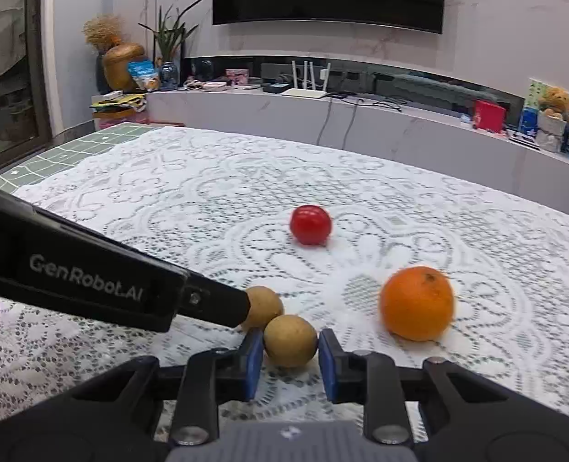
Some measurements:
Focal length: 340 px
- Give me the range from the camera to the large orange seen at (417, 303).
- ~16.8 centimetres
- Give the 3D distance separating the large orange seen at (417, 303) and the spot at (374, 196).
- ~19.6 centimetres
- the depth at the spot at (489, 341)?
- ~17.5 centimetres
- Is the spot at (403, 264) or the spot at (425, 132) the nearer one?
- the spot at (403, 264)
